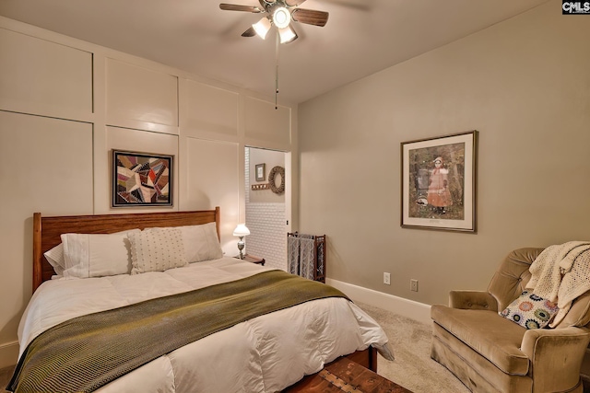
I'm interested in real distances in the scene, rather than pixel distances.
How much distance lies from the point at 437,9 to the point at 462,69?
28.1 inches

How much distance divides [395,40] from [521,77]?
1119 millimetres

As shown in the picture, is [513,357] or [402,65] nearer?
[513,357]

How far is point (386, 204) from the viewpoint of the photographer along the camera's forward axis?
11.1ft

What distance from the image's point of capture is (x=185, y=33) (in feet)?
8.63

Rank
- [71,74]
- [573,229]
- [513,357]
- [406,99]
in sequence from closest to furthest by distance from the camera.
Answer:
1. [513,357]
2. [573,229]
3. [71,74]
4. [406,99]

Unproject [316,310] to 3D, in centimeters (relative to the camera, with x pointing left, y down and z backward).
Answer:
(-14, 72, -180)

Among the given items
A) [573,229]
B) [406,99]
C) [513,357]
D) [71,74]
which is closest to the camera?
[513,357]

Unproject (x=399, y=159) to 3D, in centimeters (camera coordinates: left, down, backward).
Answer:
(-119, -42, -325)

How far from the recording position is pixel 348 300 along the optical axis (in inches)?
80.9

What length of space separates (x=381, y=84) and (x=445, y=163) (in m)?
1.27

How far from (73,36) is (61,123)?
832 millimetres

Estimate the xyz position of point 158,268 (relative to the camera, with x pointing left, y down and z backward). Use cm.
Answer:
(124, 65, -257)

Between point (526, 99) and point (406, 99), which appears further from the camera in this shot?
point (406, 99)

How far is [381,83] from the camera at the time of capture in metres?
3.42

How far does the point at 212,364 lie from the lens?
1.32 m

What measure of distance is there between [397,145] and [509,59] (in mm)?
1212

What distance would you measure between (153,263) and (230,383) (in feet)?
5.16

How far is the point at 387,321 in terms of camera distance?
304cm

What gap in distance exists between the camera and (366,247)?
3.61m

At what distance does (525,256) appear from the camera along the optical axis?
2.23m

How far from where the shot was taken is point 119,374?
112 centimetres

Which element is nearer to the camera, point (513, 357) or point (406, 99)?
point (513, 357)
